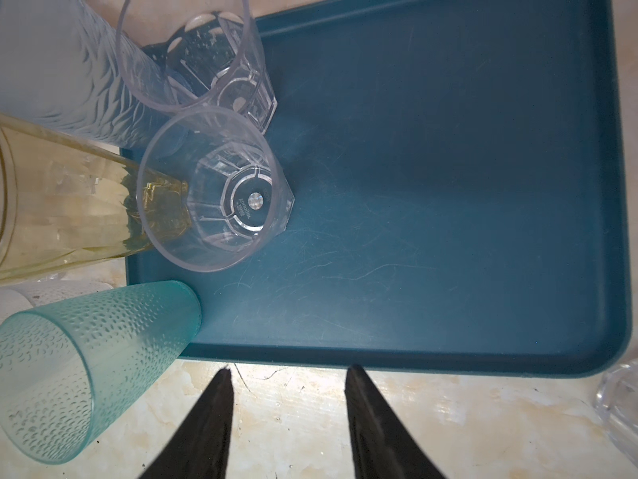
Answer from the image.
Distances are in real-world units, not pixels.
The spot at 425,228 and the spot at 456,333: distance? Tell me briefly. About 0.077 m, straight-line.
Estimate the real-world distance between the spot at 544,379 and the spot at 47,32. Tell me briefly. Straight line: 0.364 m.
Estimate the camera's range to the spot at 425,228. Answer in a sentence. It's 0.218 m away.
Give the depth of the spot at 544,379 relative to the camera. Tell me briefly. About 0.217 m.
Depth reading at the spot at 577,68? Answer in a sentence. I'd estimate 0.205 m.
